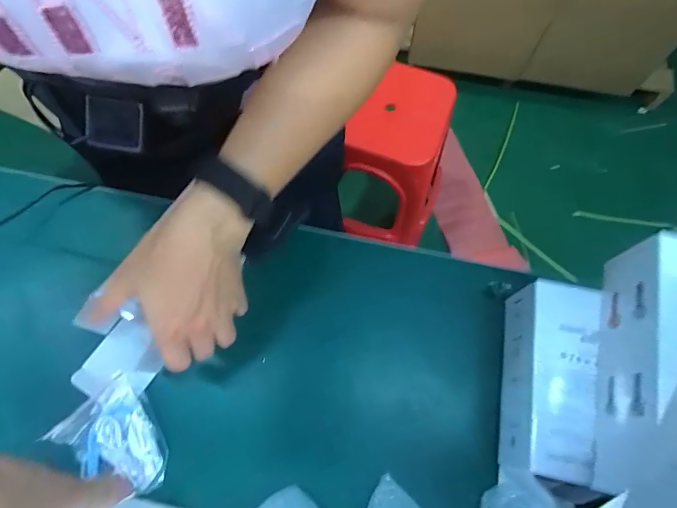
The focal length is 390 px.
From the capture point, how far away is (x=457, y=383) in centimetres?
40.8

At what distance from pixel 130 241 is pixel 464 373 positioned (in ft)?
1.517

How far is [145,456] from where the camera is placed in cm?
35.9

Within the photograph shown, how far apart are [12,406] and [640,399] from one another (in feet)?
1.917

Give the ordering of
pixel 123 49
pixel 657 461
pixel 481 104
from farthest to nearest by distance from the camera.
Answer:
1. pixel 481 104
2. pixel 657 461
3. pixel 123 49

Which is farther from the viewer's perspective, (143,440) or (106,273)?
(106,273)

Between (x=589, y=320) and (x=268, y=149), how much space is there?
31.7 centimetres

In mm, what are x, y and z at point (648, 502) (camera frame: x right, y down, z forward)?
(190, 152, 238)

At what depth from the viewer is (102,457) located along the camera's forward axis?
1.188ft

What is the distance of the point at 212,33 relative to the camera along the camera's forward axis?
0.192 metres

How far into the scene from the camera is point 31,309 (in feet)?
1.521

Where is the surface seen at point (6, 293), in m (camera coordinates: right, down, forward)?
(-0.386, 0.046, 0.451)

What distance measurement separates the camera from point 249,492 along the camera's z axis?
372 mm

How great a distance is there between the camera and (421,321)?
0.440 metres

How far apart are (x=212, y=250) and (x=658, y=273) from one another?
0.334m

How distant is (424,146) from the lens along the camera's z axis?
35.98 inches

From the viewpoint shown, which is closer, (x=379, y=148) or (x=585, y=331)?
(x=585, y=331)

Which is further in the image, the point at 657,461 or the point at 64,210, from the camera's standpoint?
the point at 64,210

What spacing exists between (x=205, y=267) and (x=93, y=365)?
0.694ft

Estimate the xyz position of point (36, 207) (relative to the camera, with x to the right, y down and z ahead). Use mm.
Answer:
(-380, -59, 488)

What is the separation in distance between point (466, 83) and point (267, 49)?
1345mm

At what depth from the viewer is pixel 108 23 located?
0.183 m

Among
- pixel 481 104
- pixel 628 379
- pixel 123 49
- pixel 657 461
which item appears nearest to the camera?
pixel 123 49
